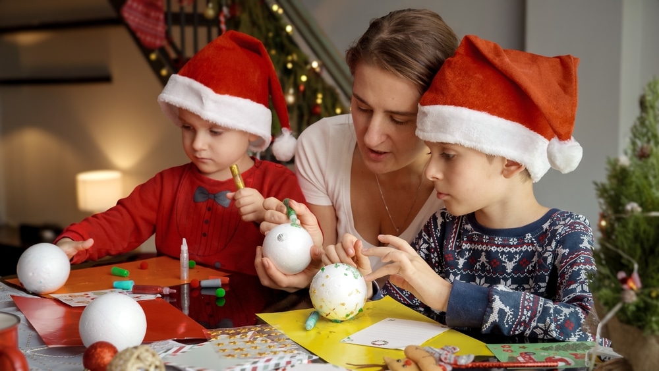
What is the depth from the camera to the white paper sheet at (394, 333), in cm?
104.5
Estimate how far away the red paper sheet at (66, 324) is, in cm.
110.7
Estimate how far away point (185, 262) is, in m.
1.407
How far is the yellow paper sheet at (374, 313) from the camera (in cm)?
103.9
